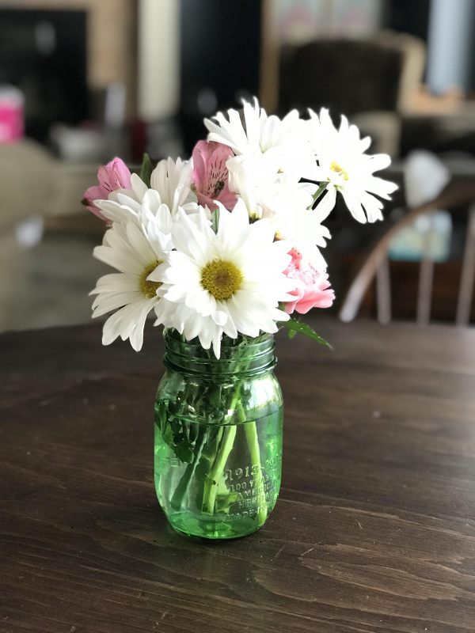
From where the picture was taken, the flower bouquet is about twenty-nine inches away.
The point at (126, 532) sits thirty-three inches from the camera.
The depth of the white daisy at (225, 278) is twenty-nine inches.
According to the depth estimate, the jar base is thirty-two inches from the camera.
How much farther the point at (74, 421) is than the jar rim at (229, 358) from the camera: ten inches.
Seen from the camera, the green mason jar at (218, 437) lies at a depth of thirty-one inches.
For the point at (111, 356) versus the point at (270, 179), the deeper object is the point at (111, 356).
